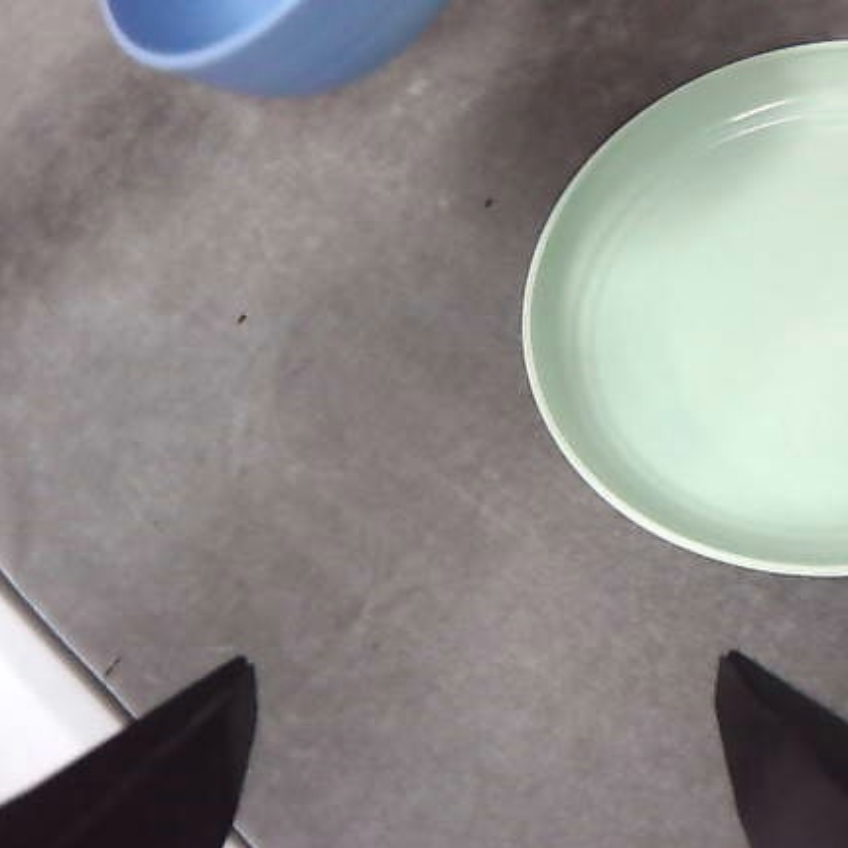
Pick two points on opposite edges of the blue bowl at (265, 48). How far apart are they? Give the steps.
Actual size ~ 8.6 cm
Edge pixels: (123, 48), (401, 48)
Apparent size = 401 - 123 = 278 px
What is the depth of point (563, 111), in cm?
38.5
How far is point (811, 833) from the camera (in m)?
0.09
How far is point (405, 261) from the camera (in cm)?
38.3
